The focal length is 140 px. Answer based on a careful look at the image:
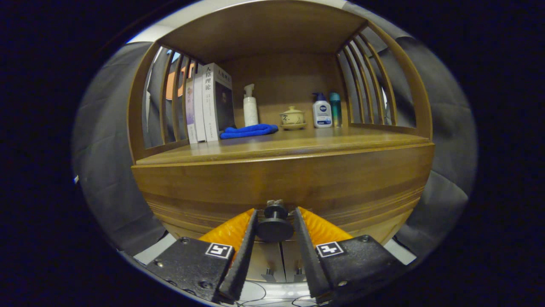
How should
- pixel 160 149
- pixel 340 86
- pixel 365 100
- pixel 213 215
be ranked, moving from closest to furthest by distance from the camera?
pixel 213 215
pixel 160 149
pixel 365 100
pixel 340 86

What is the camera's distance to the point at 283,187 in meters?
0.13

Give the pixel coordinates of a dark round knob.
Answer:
(275, 224)

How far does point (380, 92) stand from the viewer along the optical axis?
22.5cm

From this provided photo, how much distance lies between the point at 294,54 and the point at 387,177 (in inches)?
21.53

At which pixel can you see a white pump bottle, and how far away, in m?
(250, 106), 0.414 m

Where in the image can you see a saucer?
[293, 127]

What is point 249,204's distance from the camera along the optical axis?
0.14 m

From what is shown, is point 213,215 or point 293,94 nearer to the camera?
point 213,215

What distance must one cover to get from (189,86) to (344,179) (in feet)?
1.48

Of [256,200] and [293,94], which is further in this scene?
[293,94]

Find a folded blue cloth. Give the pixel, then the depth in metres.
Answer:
(249, 130), 0.341 metres

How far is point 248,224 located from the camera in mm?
108

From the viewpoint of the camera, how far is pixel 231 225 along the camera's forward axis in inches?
4.08

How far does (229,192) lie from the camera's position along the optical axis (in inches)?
5.42

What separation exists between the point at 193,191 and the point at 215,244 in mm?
97

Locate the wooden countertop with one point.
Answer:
(323, 142)

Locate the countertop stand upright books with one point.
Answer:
(210, 102)

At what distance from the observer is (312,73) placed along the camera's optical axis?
1.327 ft

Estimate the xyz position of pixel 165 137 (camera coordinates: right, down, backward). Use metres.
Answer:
(-0.271, -0.049, -0.250)

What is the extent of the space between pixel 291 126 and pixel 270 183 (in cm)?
29.7

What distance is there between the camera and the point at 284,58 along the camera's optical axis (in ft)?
1.28

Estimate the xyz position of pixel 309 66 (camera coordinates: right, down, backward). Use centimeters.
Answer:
(12.3, -38.0, -39.6)
